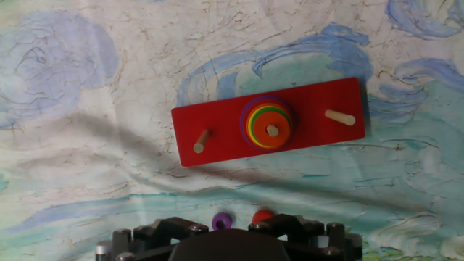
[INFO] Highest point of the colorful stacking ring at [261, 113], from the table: 5.1 centimetres
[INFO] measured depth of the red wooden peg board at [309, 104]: 31.1 centimetres
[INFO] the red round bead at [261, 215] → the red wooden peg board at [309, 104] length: 11.9 centimetres
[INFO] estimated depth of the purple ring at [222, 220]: 33.4 centimetres
